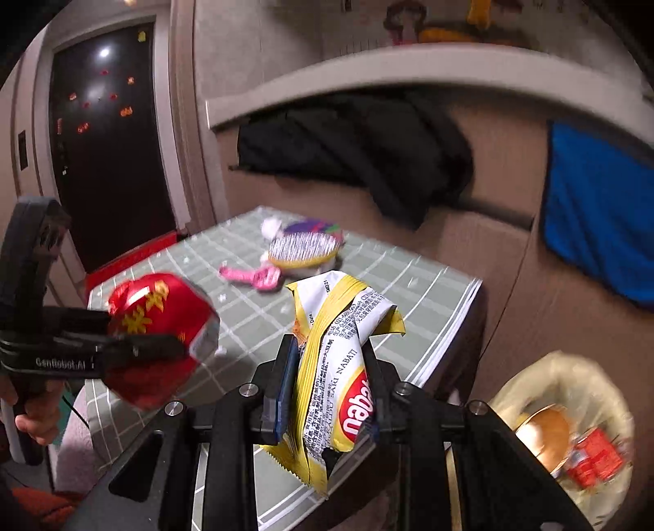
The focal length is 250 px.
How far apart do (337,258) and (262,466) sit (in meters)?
0.323

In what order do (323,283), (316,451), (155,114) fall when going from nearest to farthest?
(316,451)
(323,283)
(155,114)

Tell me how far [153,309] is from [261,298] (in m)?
0.202

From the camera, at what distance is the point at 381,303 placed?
0.374 feet

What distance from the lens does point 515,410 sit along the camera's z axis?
6.09 inches

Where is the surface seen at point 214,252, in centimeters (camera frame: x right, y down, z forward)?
(-22.5, -4.9, 47.3)

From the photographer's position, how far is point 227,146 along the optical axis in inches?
28.63

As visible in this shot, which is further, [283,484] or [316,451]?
[283,484]

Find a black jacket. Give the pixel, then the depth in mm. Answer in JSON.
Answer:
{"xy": [360, 147], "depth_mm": 375}

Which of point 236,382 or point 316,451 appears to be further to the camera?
point 236,382

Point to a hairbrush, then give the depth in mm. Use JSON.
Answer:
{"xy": [304, 249], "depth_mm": 367}

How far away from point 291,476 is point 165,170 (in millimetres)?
2297

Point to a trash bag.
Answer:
[572,429]

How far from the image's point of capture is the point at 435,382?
0.221 meters

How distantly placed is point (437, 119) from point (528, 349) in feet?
1.221

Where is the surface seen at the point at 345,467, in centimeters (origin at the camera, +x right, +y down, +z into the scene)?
(1.5, 14.7, 15.2)

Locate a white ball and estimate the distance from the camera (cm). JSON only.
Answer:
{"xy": [271, 227], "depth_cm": 47.9}

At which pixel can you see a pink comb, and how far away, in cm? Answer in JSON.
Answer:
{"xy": [253, 278], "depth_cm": 35.5}

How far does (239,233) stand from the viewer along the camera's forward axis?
1.772 feet

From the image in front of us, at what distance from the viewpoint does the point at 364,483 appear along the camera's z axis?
0.155 meters

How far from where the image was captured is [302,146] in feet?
1.491

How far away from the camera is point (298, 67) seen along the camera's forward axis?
825mm
